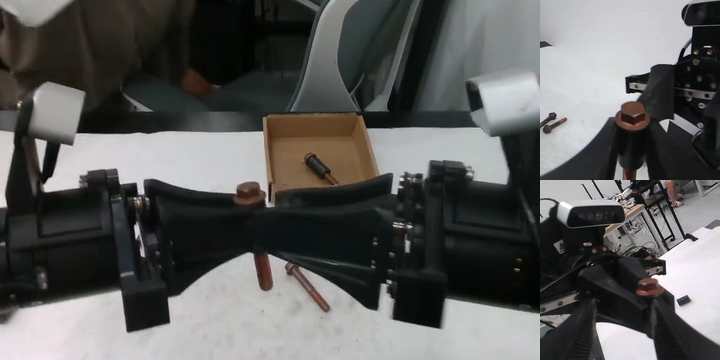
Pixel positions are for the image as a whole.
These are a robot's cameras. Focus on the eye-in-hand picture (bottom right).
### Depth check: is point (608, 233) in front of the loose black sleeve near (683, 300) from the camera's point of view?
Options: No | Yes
No

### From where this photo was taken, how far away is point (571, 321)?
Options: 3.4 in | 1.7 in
3.4 in

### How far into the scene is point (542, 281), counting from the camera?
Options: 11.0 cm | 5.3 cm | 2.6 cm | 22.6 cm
22.6 cm

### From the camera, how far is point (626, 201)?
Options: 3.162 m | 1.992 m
1.992 m

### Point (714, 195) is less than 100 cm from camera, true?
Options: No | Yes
No

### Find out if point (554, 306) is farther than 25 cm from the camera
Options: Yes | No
No

